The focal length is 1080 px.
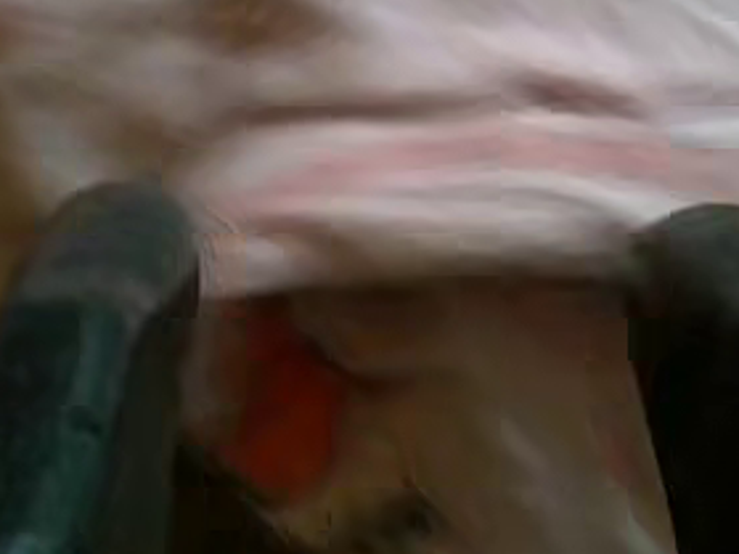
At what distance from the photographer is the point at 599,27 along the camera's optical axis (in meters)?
0.26

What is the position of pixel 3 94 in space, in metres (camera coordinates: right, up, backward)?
(-0.104, 0.052, -0.298)

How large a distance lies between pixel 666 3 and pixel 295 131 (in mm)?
98

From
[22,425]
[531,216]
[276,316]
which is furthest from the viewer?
[276,316]

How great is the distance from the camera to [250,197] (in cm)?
23.9

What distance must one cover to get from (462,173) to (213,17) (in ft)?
0.31

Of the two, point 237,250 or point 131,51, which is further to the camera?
point 131,51

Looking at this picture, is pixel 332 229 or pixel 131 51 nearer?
pixel 332 229

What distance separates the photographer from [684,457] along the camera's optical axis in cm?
9.2

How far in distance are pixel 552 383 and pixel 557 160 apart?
0.06 meters

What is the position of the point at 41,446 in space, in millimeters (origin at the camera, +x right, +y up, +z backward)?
(-18, -9, -60)

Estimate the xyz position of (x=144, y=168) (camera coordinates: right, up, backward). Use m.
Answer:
(-0.063, 0.030, -0.296)

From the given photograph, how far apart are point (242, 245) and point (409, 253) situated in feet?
0.12

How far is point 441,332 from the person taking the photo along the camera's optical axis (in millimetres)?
260

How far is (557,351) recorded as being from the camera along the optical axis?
26.1cm

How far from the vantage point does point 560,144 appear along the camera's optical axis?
239 mm

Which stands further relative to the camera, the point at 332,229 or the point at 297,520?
the point at 297,520

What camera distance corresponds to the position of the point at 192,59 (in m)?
0.29

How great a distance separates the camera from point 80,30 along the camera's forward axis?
0.959ft

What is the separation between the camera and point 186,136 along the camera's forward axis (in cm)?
29.3

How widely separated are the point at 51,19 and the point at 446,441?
0.16 m

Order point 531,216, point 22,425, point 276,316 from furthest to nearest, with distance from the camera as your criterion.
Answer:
point 276,316
point 531,216
point 22,425
